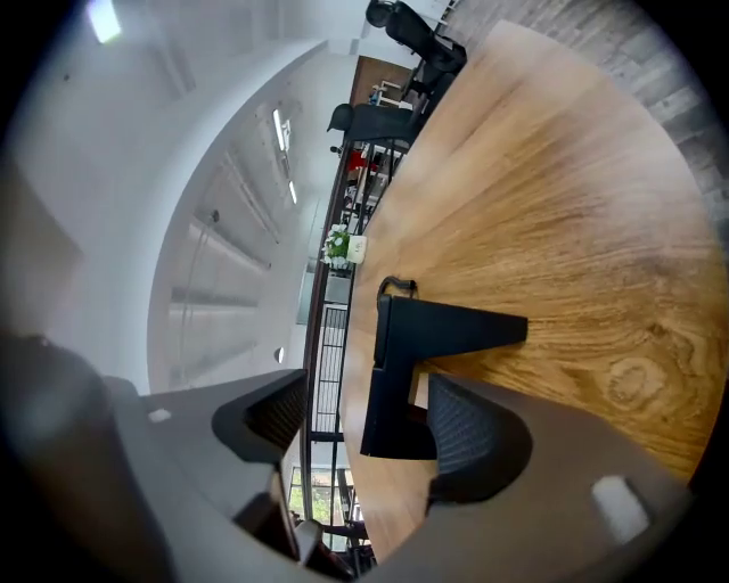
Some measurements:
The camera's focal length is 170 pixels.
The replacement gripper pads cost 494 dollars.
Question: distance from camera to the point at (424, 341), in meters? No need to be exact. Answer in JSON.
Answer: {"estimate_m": 0.10}

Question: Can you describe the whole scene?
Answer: A tilted fisheye view looks across a wooden table with a black L-shaped object on it, and grey gripper parts with dark ridged pads fill the lower part of the view. Beyond the table are black chairs, a green plant with white flowers and a dark railing. The room has white walls and ceiling with bright lights, and a window shows some greenery.

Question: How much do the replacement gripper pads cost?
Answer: 494 dollars

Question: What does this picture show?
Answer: A wide fisheye view shows a gripper's jaws near a black angular object on a wooden table in a bright indoor room.

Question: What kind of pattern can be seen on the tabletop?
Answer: The tabletop has a brown wood grain with streaks and a swirling knot.

